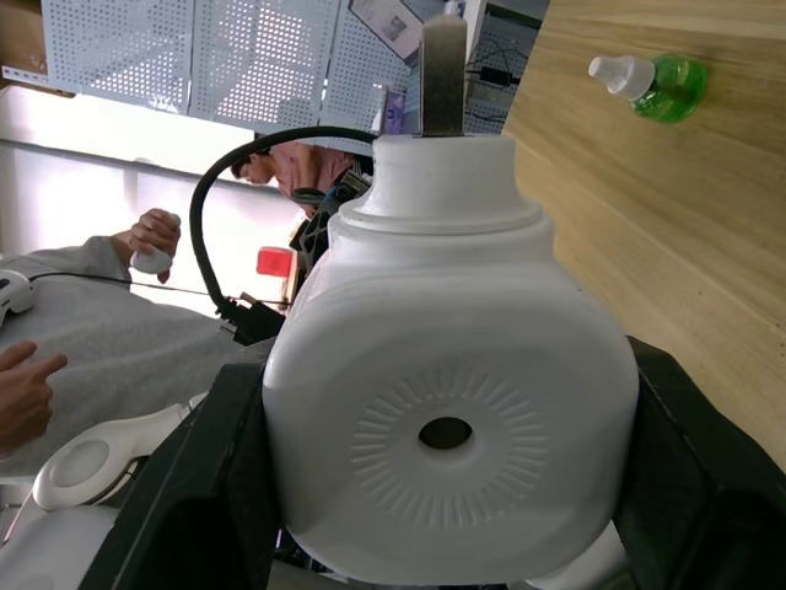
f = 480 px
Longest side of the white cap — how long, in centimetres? 4.3cm.
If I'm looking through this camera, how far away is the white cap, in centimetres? 33.4cm.
